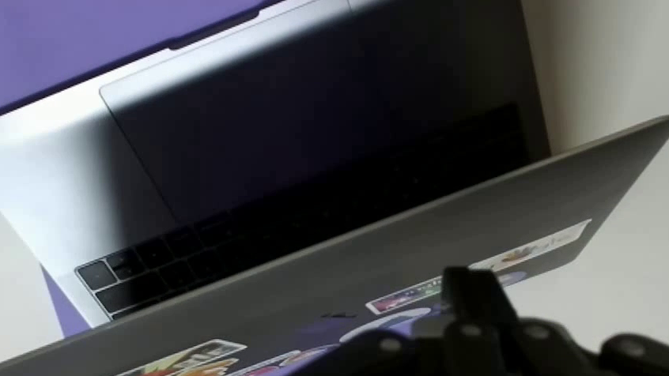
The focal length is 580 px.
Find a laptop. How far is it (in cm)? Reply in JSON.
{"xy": [190, 166], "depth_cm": 32.3}
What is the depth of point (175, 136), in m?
0.31
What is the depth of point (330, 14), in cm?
29.4
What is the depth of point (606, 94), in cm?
34.2
